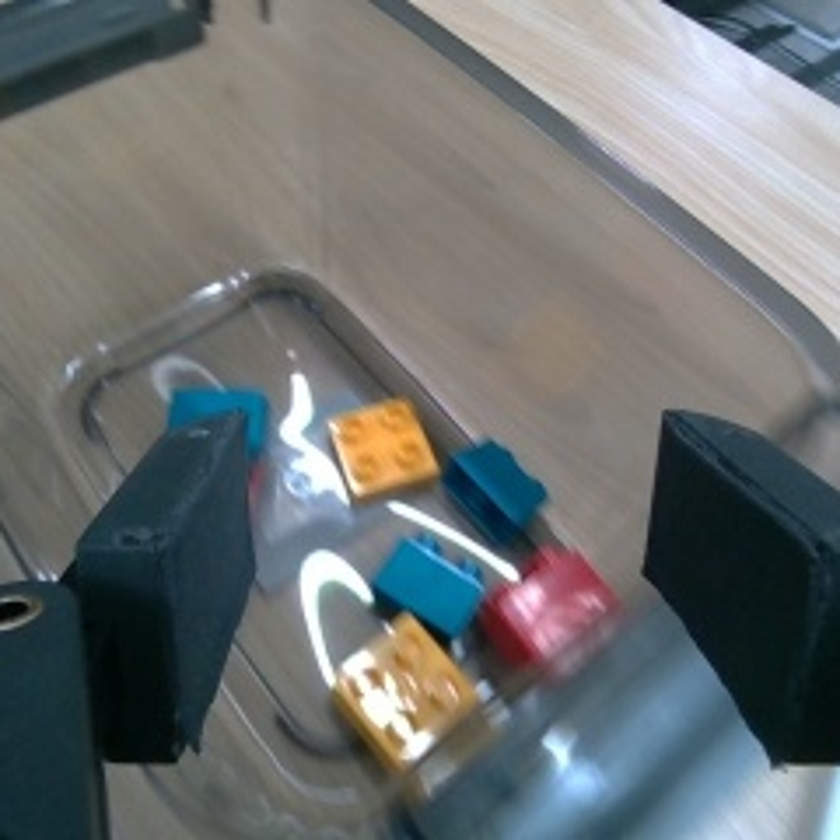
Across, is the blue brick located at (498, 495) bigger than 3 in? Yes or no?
no
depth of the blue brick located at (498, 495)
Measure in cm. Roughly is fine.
26 cm from the camera.
